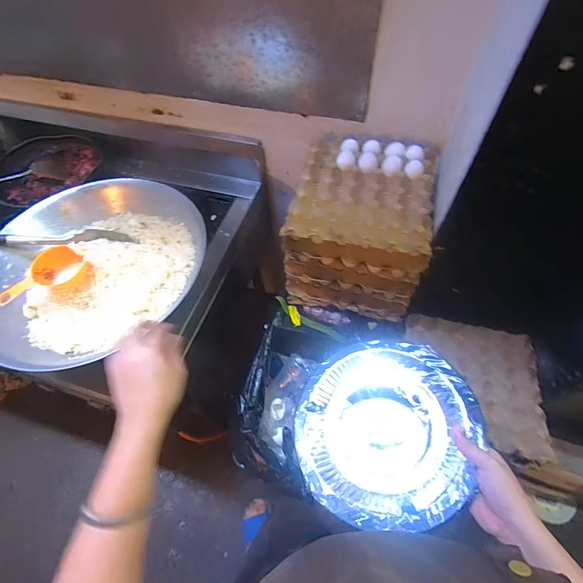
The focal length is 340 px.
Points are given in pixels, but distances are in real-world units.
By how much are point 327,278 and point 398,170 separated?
276 millimetres

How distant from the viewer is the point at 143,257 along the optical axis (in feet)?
2.489

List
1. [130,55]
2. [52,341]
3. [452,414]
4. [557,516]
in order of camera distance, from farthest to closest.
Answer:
[557,516] > [130,55] > [52,341] > [452,414]

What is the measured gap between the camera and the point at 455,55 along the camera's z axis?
2.133ft

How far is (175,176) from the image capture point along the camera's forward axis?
3.380 ft

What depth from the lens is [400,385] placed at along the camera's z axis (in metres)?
0.504

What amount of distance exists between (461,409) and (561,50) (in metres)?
0.470

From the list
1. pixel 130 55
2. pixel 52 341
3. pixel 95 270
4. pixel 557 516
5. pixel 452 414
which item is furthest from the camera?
pixel 557 516

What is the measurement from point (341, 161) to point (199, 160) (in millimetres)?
469

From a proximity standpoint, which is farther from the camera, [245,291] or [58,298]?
[245,291]

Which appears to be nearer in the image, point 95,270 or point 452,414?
point 452,414

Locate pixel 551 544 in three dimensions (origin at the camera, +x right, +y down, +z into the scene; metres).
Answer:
(0.262, 0.255, 0.338)

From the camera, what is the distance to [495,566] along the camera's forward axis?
0.286 metres

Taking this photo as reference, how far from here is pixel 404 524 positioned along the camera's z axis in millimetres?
395

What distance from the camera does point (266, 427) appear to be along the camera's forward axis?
0.826 meters

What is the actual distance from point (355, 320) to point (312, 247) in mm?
273

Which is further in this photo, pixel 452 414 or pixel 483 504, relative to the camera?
pixel 452 414

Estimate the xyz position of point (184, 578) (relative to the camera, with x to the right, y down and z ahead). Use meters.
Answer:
(-0.363, 0.975, 1.138)

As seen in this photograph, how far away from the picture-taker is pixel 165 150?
3.244ft

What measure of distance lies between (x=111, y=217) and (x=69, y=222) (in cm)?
9.8

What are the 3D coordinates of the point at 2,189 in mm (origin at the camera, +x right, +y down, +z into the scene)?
(-820, -289, 952)

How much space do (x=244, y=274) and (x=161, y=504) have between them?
0.894 m

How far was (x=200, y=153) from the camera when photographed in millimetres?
977
